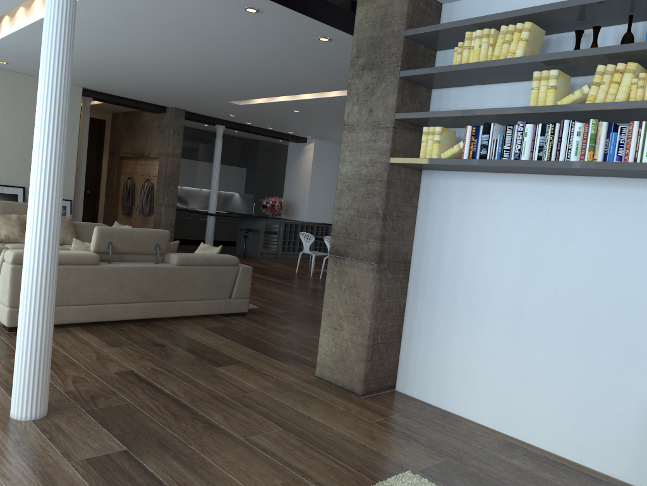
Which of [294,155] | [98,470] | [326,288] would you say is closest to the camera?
[98,470]

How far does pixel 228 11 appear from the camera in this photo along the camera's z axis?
4.98 m

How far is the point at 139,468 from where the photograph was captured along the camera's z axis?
276 cm

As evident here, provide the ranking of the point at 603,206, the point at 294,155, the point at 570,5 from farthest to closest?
the point at 294,155
the point at 603,206
the point at 570,5

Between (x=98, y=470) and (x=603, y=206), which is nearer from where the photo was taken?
(x=98, y=470)

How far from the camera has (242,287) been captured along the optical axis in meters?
6.47

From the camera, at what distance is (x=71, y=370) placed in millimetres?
4058

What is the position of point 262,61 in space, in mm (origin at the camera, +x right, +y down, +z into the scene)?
(-724, -2149, 6651)

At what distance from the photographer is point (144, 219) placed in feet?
39.8

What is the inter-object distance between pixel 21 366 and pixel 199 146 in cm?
1209

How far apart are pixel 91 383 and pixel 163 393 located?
0.51 metres

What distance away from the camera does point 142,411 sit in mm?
3475

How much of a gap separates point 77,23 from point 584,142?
5193 millimetres

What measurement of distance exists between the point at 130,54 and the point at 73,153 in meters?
3.62

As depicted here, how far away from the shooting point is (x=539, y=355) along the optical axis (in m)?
3.61

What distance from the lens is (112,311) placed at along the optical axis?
5.43 metres

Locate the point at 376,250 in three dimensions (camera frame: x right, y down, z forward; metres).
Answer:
(0.39, 0.05, 4.10)

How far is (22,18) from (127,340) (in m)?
4.02

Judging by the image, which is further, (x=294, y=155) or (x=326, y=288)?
(x=294, y=155)

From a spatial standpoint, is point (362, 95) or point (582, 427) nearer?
point (582, 427)

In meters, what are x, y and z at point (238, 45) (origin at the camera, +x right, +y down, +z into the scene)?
(-0.92, -2.13, 6.07)

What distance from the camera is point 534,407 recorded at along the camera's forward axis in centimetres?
362

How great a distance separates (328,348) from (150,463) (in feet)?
6.10
